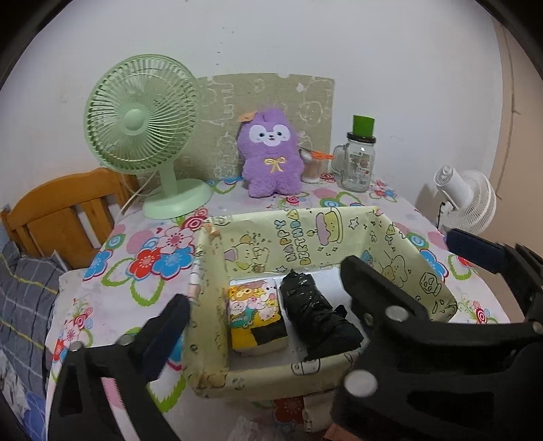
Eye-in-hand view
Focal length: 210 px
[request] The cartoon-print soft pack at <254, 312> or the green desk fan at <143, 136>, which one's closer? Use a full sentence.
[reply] Depth-wise, of the green desk fan at <143, 136> and the cartoon-print soft pack at <254, 312>, the nearer is the cartoon-print soft pack.
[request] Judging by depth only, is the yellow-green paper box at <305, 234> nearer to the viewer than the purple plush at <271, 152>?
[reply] yep
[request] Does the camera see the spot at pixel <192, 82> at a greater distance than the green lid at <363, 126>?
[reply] nope
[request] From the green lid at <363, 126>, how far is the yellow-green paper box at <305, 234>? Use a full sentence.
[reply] distance from the green lid at <363, 126> to the yellow-green paper box at <305, 234> is roughly 343 mm
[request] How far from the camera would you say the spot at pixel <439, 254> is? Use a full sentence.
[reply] Measured from the camera, the spot at pixel <439, 254> is 295 mm away.
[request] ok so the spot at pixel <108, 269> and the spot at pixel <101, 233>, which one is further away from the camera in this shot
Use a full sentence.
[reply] Of the spot at pixel <108, 269> and the spot at pixel <101, 233>, the more distant from the viewpoint is the spot at pixel <101, 233>.
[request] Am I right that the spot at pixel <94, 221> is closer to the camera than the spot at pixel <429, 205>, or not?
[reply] yep
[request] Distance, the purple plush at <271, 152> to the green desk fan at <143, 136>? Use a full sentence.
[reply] From the purple plush at <271, 152> to the green desk fan at <143, 136> it is 259 mm.
